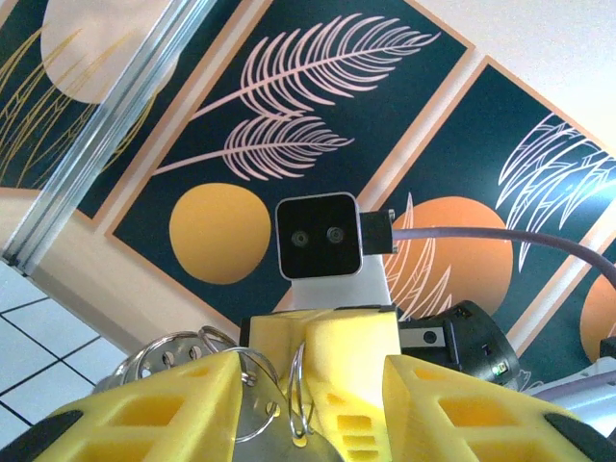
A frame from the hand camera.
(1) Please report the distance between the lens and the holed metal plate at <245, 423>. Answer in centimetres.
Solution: 10.4 cm from the camera.
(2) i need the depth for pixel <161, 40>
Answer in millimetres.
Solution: Close to 611 mm.
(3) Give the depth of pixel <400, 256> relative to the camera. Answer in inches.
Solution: 25.6 in or so.
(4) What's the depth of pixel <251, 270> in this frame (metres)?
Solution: 0.663 m from the camera.
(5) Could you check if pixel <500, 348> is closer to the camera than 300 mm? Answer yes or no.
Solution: Yes
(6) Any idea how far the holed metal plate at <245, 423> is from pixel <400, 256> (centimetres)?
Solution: Straight line: 57.5 cm.
